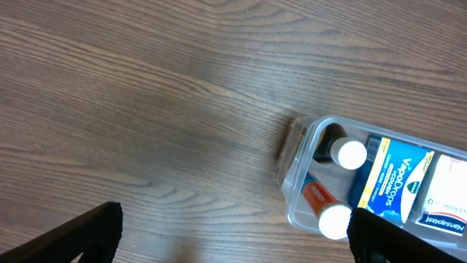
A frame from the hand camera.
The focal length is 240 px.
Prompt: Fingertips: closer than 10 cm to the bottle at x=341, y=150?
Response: No

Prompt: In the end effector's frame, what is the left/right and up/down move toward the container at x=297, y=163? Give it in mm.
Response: 71 mm to the right, 77 mm down

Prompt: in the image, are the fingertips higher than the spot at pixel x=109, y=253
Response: Yes

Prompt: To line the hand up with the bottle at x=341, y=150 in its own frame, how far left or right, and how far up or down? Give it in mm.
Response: 106 mm to the right, 47 mm down

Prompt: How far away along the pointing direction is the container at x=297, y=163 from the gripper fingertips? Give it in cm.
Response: 15.4 cm

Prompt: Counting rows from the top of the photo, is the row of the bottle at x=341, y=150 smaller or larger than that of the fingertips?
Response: Smaller

